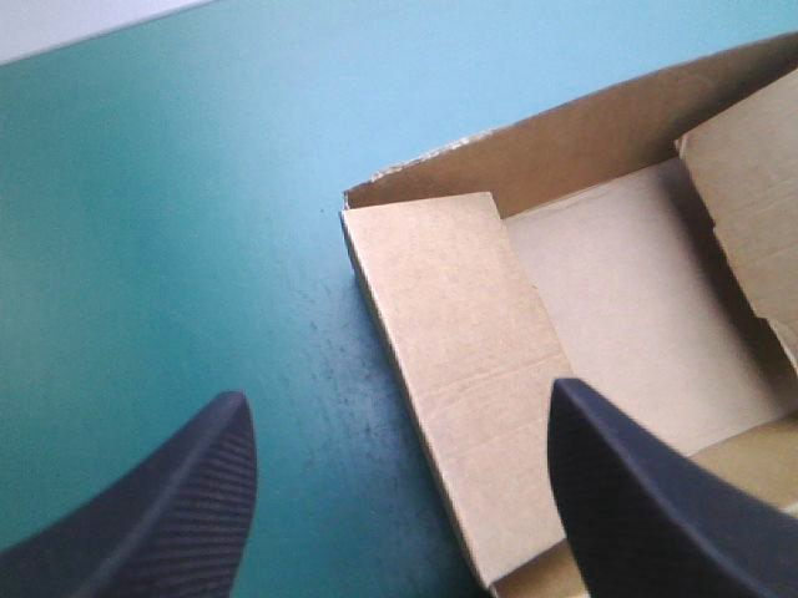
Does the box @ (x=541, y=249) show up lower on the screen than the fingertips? no
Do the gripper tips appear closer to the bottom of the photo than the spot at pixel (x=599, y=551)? no
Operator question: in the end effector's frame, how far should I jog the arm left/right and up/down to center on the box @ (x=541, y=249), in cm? 9.5 cm right, 5.7 cm down
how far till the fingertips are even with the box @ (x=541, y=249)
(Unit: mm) around 273 mm
